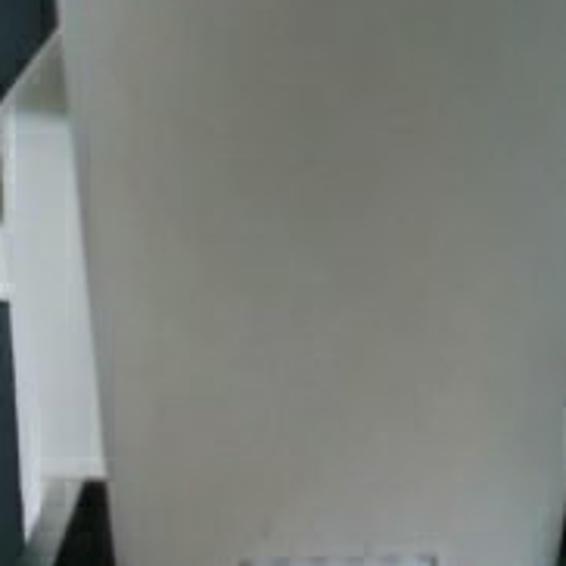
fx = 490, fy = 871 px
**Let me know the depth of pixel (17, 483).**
26.8 cm

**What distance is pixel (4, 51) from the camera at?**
21.2 cm

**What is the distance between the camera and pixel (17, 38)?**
21.1 cm

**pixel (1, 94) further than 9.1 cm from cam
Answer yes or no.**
yes

